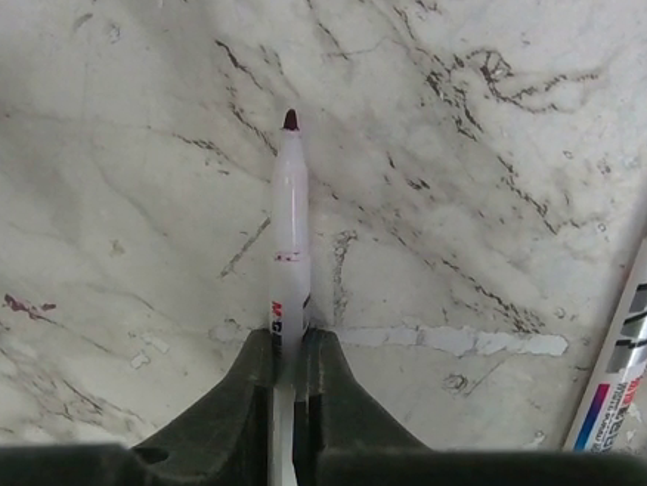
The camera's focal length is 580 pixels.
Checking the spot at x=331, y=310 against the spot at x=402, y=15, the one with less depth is the spot at x=402, y=15.
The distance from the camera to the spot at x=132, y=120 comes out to 13.4 cm.
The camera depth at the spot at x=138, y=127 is 13.5 cm.
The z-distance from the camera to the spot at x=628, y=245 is 13.5 cm.
